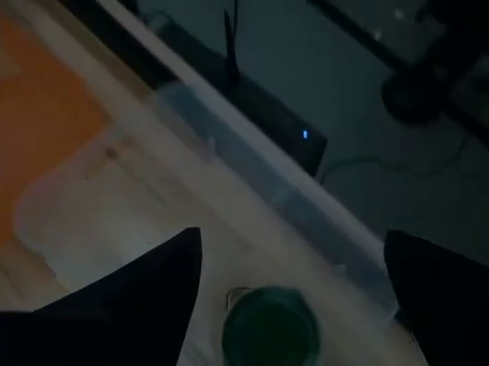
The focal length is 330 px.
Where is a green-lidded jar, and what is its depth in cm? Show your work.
Position in the image: (270, 334)
Endpoints: (224, 326), (317, 326)
Apparent span = 317 - 224 = 93 px
Real span ≈ 4.2 cm
Depth = focal length · real span / apparent span = 330 · 4.2 / 93 = 14.9 cm
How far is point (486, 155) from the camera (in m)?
1.29
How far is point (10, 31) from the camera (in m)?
0.30
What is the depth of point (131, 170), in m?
0.28
